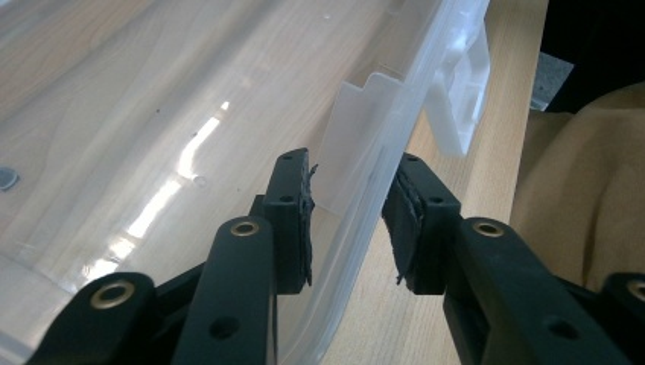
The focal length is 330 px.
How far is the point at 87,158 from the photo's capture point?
17.2 centimetres

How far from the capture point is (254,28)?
234 millimetres

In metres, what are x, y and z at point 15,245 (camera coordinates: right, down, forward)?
(-0.140, 0.029, 0.149)

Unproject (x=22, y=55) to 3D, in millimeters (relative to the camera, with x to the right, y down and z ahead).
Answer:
(-176, -74, 192)

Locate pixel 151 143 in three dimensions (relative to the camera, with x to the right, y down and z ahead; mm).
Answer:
(-95, -22, 182)

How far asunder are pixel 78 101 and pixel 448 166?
223mm

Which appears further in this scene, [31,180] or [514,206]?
[514,206]

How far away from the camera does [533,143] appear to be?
0.883ft

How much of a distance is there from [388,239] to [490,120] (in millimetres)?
124

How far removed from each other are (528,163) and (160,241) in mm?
258

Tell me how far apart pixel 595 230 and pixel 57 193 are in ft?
0.97

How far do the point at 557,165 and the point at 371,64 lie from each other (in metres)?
0.16

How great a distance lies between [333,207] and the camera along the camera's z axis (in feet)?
0.58

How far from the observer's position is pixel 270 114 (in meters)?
0.20

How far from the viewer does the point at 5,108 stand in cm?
17.6

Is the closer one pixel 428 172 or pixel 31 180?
pixel 428 172

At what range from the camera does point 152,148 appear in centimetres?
18.1

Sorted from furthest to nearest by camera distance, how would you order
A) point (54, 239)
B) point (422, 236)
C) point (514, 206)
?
1. point (514, 206)
2. point (54, 239)
3. point (422, 236)

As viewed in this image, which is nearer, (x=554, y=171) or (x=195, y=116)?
(x=195, y=116)

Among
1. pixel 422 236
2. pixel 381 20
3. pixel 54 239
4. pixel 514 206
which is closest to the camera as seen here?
pixel 422 236

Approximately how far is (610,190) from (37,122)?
329mm

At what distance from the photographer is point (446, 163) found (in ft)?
0.69

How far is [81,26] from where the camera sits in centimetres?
20.9
